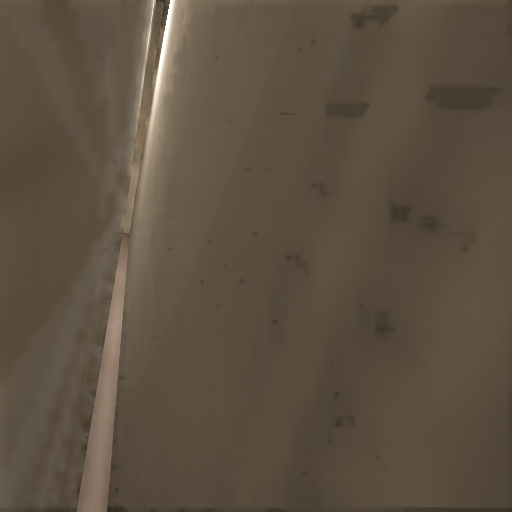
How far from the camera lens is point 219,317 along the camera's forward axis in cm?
17.3

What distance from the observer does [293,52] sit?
13.1 centimetres

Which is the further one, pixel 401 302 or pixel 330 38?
pixel 330 38

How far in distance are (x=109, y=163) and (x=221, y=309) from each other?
15.7cm

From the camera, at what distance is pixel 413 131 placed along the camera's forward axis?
6.8 cm

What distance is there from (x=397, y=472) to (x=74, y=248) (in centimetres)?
13.5

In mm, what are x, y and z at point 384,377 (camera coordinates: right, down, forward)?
(32, 30, 66)

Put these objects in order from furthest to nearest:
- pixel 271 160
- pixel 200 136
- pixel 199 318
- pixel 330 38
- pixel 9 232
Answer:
pixel 200 136 → pixel 199 318 → pixel 271 160 → pixel 330 38 → pixel 9 232

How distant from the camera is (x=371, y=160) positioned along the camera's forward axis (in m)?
0.08

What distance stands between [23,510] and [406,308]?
14.0cm

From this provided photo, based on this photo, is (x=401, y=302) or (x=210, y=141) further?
(x=210, y=141)

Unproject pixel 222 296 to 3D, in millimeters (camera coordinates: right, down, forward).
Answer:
(-22, 26, 174)

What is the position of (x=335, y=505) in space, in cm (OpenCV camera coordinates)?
(2.2, 6.9, 7.4)

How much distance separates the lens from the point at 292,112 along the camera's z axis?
0.12 metres

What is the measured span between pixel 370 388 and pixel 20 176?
9.0cm

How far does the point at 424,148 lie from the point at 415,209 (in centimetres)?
1.5

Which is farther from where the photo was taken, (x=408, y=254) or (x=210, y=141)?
(x=210, y=141)

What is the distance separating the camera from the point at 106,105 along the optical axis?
0.498ft

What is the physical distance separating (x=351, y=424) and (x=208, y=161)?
23.6 centimetres

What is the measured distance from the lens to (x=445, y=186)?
2.34 inches

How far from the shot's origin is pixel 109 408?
3.647 feet

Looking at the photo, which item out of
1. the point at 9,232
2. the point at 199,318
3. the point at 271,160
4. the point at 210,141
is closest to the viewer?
the point at 9,232

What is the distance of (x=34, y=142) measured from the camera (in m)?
0.05
